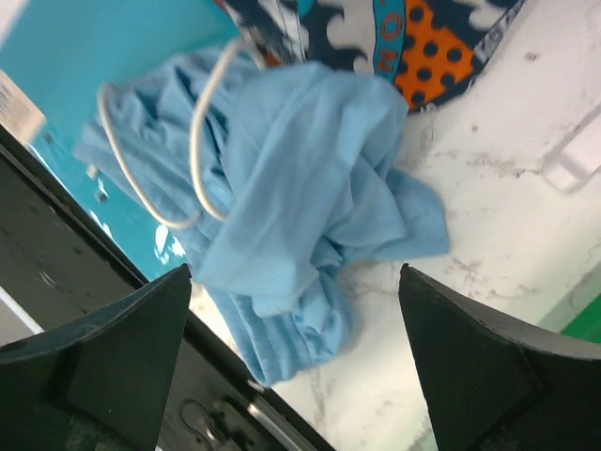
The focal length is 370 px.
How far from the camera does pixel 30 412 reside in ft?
0.200

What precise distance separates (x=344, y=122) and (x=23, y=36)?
36.0 centimetres

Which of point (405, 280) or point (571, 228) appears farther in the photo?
point (571, 228)

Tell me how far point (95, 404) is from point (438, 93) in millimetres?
317

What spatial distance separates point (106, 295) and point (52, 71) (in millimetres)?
236

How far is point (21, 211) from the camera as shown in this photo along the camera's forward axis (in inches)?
16.28

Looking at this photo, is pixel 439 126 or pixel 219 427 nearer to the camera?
pixel 439 126

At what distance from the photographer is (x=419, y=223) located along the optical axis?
1.034 feet

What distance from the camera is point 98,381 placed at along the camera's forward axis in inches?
3.18

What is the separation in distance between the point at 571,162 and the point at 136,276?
423 mm

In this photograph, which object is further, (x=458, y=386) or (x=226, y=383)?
(x=226, y=383)

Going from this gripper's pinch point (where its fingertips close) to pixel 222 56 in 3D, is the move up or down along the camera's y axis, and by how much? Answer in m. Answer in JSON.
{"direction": "up", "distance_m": 0.132}

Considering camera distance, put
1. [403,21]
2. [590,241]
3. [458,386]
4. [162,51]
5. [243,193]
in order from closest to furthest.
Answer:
1. [458,386]
2. [243,193]
3. [403,21]
4. [590,241]
5. [162,51]

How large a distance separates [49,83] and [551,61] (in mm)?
467

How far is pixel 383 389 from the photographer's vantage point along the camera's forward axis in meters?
0.346

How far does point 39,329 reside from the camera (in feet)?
1.368

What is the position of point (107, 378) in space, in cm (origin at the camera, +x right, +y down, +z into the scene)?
(-4.4, 3.5, 8.4)

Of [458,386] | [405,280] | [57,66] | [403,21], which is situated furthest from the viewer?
[57,66]

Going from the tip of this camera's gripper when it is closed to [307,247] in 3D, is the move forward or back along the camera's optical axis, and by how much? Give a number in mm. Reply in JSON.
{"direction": "forward", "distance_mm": 95}

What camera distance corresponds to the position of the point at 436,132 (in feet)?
1.062

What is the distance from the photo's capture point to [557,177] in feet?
0.941

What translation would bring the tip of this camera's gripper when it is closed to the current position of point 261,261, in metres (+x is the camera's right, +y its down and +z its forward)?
(-0.022, 0.002, 0.089)

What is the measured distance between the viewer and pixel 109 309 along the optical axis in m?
0.101

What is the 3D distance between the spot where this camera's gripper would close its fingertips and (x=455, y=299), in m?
0.063

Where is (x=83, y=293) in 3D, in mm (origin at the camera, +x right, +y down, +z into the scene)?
(-238, 74, 402)

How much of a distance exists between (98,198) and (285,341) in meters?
0.233

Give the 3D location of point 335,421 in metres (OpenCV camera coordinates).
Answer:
(0.036, 0.191, 0.357)
